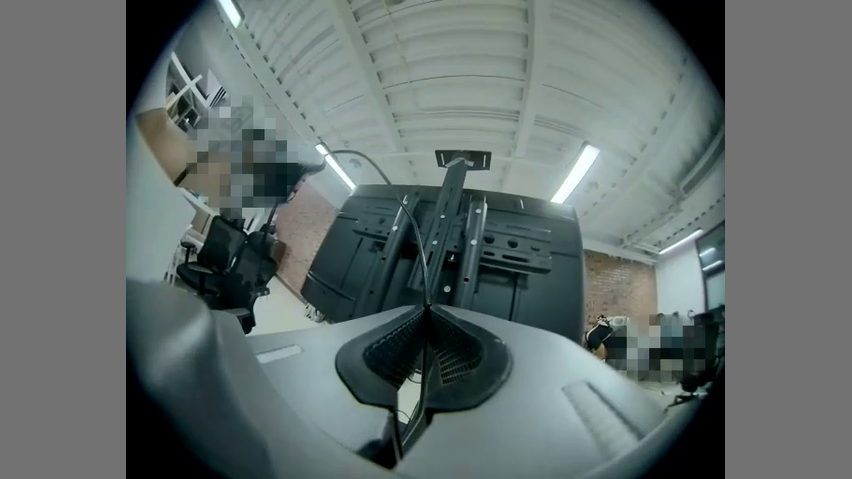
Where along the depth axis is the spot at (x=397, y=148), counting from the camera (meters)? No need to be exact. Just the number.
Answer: 1.6
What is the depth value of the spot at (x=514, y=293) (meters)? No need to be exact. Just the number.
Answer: 0.4
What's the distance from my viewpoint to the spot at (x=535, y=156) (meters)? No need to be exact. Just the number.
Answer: 1.3
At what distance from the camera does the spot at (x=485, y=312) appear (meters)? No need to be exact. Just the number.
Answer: 0.4
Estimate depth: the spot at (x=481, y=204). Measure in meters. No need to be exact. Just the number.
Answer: 0.4
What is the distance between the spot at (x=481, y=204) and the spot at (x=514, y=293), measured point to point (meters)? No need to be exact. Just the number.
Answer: 0.3
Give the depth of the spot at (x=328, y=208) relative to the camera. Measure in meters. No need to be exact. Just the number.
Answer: 3.5
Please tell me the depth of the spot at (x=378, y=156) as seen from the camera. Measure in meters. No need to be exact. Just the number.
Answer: 1.8
